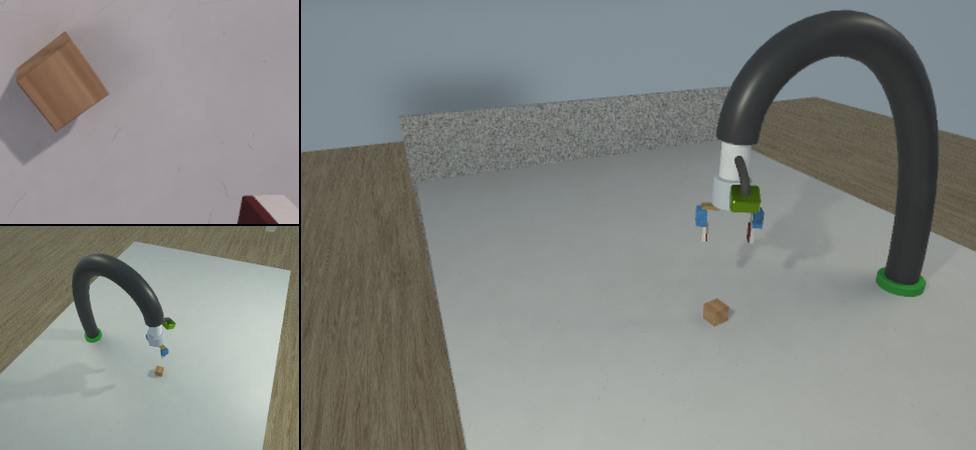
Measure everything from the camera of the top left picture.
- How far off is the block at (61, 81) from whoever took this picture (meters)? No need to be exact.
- Roughly 0.23 m.
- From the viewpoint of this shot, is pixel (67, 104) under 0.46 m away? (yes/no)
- Yes
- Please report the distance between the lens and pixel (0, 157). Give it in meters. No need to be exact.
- 0.26 m or so.
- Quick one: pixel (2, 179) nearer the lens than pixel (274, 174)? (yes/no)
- Yes
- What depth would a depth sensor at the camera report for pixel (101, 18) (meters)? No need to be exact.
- I'd say 0.25 m.
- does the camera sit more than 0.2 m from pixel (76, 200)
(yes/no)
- Yes
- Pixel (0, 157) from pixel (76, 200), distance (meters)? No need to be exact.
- 0.05 m
